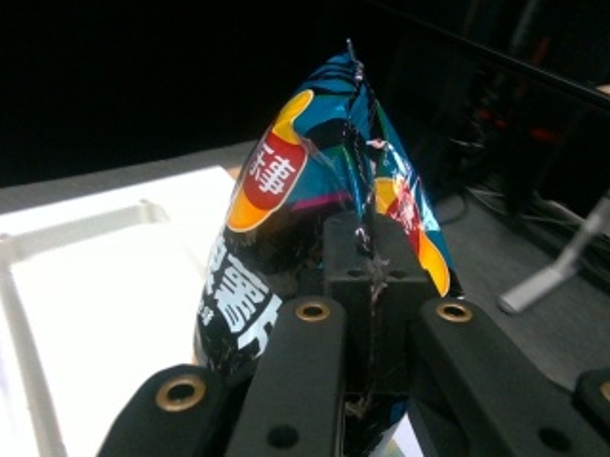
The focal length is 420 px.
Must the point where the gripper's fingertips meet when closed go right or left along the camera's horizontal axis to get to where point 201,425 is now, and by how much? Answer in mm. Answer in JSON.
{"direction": "left", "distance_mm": 25}

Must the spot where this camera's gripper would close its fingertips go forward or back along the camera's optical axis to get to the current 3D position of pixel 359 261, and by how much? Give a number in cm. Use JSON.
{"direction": "back", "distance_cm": 2.6}

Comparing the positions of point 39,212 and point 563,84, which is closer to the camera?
point 39,212

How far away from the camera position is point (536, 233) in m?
1.783

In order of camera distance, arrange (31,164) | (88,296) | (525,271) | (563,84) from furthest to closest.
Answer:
1. (525,271)
2. (31,164)
3. (563,84)
4. (88,296)

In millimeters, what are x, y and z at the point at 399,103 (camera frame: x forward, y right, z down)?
(1505, 346, -457)

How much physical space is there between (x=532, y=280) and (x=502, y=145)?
0.697 metres

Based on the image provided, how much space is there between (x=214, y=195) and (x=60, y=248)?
22.6 cm

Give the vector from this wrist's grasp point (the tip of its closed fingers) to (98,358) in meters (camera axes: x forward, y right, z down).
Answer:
(0.314, -0.223, 0.127)

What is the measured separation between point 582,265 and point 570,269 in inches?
6.04

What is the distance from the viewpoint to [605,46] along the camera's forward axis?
155.9cm

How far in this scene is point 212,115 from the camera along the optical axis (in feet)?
4.434

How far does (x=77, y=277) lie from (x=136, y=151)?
33.72 inches

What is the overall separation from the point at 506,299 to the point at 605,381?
1.515m

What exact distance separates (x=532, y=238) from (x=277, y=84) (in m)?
1.245

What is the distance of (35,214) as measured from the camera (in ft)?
1.853

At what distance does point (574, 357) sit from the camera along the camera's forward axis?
129.8 centimetres

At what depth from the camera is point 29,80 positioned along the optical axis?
1007 mm

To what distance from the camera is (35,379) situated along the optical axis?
400 millimetres

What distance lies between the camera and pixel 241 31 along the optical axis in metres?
1.231

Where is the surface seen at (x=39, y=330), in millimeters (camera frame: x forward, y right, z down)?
(442, -279, 107)

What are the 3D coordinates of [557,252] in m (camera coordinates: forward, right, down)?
(1.702, 1.063, 0.100)

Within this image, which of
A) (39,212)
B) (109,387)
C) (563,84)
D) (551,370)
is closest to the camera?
(109,387)

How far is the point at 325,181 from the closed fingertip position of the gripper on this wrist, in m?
0.022

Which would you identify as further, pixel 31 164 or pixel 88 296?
pixel 31 164

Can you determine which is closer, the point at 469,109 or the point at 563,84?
the point at 563,84

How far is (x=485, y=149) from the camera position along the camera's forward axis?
1.828 m
